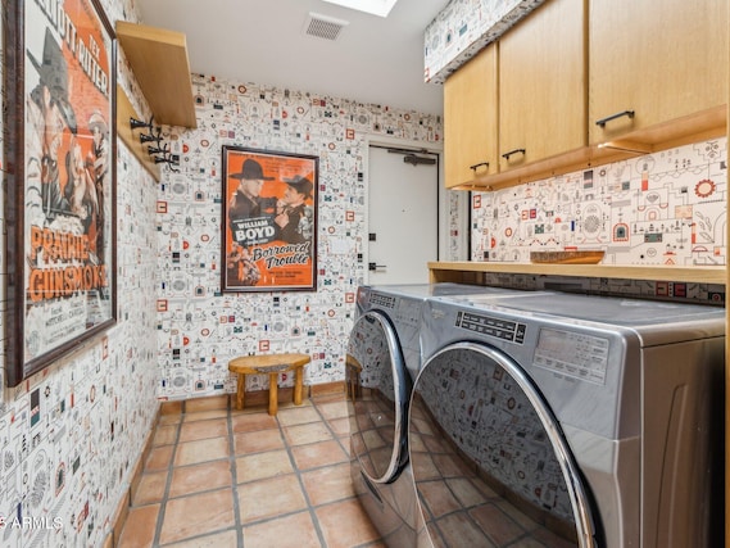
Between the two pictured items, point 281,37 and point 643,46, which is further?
point 281,37

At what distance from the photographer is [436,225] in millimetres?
3993

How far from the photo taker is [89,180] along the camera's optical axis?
134 cm

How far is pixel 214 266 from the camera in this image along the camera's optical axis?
3228 millimetres

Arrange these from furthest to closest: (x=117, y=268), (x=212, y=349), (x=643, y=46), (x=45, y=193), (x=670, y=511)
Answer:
(x=212, y=349), (x=117, y=268), (x=643, y=46), (x=45, y=193), (x=670, y=511)

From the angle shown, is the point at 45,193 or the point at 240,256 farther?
the point at 240,256

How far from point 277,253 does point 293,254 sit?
0.13 metres

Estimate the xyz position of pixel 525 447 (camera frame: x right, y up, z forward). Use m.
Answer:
(0.32, -0.34, 0.79)

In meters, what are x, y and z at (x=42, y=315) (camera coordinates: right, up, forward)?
(-0.76, -0.10, 0.98)

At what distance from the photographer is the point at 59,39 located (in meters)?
1.10

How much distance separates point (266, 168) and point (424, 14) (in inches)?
65.9

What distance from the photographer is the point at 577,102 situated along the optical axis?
4.92ft

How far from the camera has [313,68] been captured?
9.86 feet

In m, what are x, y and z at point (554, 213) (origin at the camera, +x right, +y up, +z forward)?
(0.94, 0.30, 1.95)

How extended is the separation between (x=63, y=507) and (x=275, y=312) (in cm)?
226

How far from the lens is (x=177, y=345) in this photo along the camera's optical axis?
313cm

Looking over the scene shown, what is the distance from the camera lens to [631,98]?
1313mm

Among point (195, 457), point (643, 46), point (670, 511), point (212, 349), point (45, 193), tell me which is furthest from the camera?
point (212, 349)

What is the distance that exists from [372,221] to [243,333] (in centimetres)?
149

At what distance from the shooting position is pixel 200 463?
7.57ft

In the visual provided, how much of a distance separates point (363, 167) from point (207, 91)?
1369 mm

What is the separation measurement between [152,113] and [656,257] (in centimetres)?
304

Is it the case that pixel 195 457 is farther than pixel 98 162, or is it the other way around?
pixel 195 457
